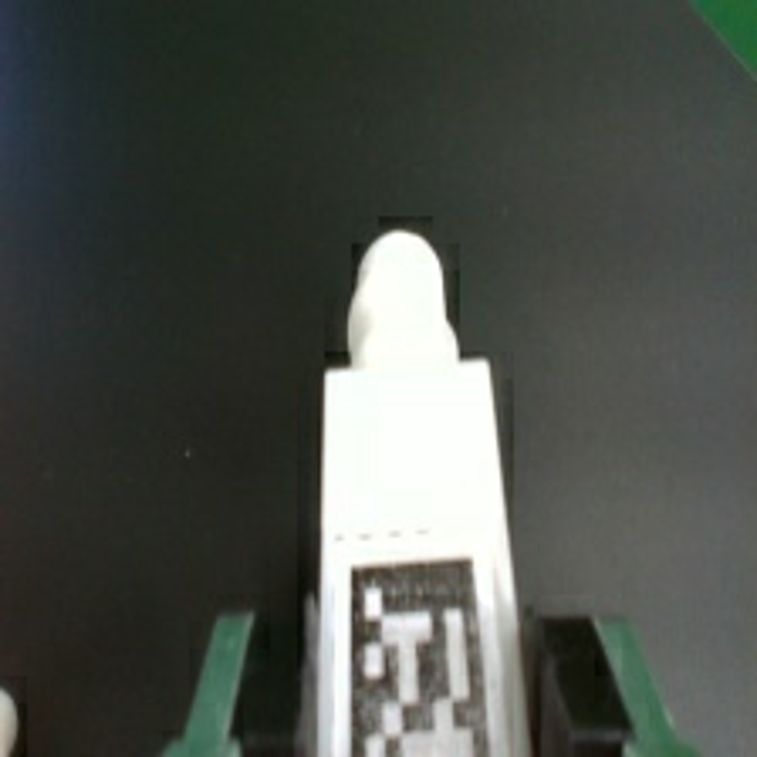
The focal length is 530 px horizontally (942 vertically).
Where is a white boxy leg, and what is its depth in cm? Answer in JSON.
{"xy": [413, 508], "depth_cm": 7.4}
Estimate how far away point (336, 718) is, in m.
0.06
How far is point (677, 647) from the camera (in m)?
0.11
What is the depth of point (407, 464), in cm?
7.7
